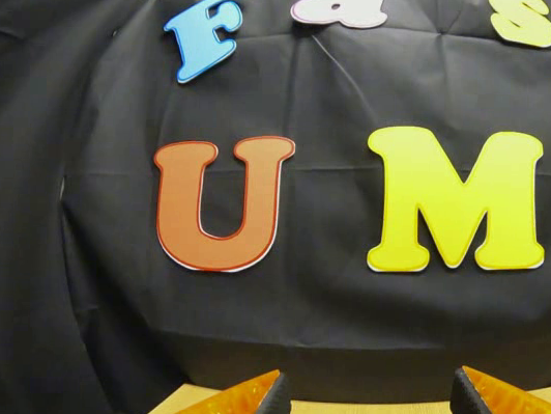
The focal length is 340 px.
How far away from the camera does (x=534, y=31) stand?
1.681ft

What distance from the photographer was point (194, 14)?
0.762 metres

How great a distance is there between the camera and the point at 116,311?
26.68 inches

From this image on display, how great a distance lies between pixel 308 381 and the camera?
57.0 centimetres

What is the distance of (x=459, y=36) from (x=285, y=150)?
48.1cm

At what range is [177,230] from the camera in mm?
679

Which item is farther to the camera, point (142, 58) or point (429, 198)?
point (142, 58)

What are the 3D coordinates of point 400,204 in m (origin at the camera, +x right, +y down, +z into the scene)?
(0.220, -0.006, 0.558)

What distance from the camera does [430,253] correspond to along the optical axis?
53.3 centimetres

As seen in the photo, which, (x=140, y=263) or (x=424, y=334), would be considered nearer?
(x=424, y=334)

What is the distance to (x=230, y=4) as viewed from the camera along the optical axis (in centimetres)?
73.0

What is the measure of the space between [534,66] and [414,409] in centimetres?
88.5

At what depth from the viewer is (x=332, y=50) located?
2.070ft

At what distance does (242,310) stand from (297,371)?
174mm

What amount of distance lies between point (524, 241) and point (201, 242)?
0.627 meters

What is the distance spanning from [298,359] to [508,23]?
98.0 centimetres

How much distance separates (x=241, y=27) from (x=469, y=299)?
853mm

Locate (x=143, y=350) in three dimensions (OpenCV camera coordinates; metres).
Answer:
(-0.335, 0.354, 0.674)

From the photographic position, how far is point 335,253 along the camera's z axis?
58.1cm

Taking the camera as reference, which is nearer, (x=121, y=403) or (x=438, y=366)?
(x=438, y=366)

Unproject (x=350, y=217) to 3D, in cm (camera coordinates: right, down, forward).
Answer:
(13.4, 2.1, 58.2)
